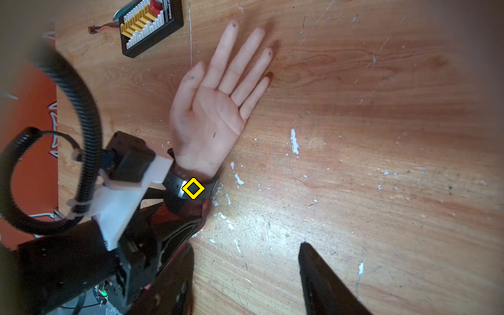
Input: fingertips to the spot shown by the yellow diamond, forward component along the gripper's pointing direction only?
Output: About 0.121 metres.
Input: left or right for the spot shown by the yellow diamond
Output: Left.
